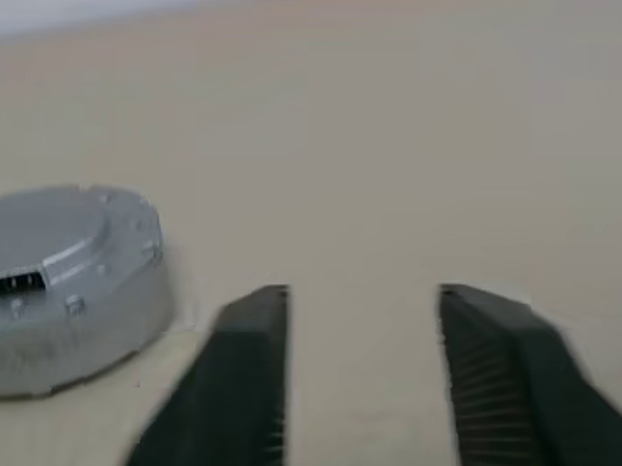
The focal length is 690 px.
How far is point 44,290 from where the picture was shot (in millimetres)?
196

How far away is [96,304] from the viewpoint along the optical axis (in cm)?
19.4

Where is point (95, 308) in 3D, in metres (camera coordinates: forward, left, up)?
(0.195, 0.061, -0.021)

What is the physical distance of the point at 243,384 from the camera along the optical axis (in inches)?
2.68

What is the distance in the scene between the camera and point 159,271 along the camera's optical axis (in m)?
0.213

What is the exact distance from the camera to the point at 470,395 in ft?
0.284

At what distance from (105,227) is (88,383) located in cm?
4.8

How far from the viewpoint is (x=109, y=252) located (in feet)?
0.684

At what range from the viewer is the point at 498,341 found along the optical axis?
75mm

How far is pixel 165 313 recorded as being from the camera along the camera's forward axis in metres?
0.218

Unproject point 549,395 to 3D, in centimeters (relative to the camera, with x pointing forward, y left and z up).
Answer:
(6.7, -2.3, -1.6)

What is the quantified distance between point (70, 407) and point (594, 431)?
167 mm

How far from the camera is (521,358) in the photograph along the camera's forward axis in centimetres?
7.1

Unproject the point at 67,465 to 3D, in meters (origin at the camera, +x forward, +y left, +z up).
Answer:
(0.180, 0.064, -0.062)
